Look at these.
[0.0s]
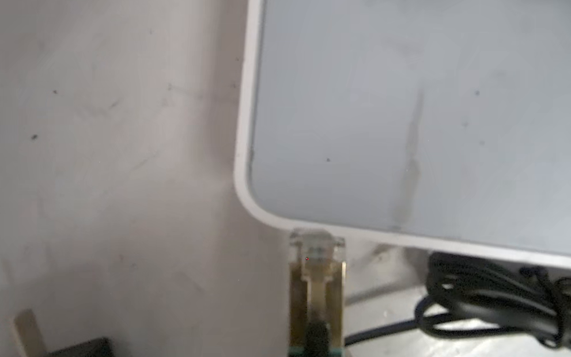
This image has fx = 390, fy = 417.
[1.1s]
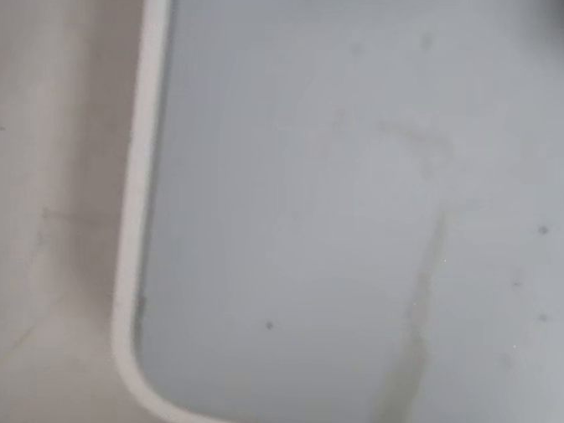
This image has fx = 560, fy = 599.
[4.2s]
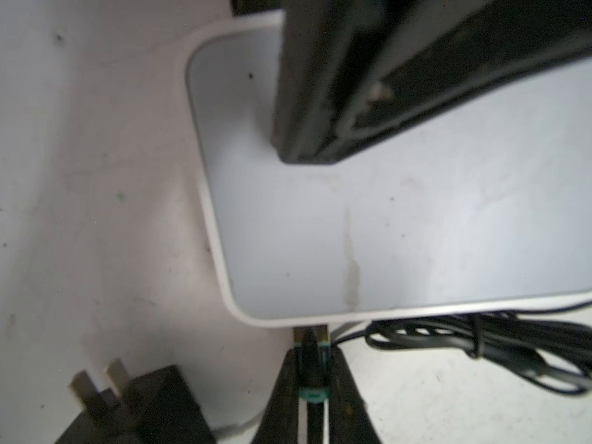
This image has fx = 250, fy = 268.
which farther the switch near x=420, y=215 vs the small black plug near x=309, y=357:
The small black plug.
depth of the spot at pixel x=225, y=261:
2.6 inches.
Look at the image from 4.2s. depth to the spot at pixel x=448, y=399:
3.7 inches.
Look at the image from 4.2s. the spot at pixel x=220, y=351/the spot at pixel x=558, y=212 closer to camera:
The spot at pixel x=558, y=212.
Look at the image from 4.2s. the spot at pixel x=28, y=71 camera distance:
3.2 inches.
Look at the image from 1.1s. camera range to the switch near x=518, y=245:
3.0 inches.
